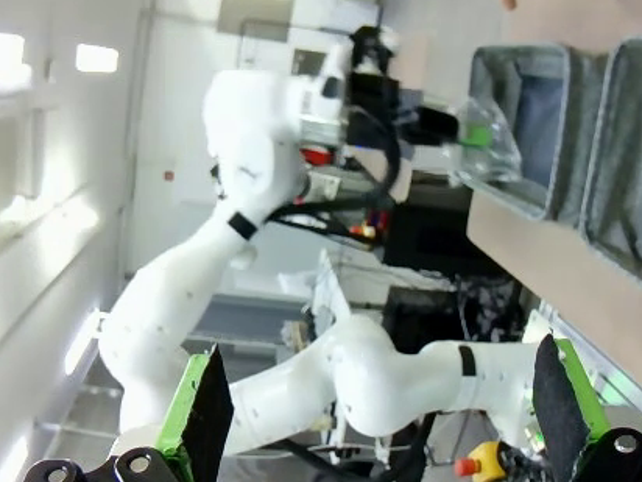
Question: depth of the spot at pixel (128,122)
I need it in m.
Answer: 5.33 metres

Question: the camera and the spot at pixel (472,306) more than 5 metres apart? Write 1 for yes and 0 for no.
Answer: 0

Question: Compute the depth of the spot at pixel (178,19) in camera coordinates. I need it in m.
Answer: 5.30 metres

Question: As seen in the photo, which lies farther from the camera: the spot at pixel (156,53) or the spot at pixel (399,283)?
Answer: the spot at pixel (156,53)

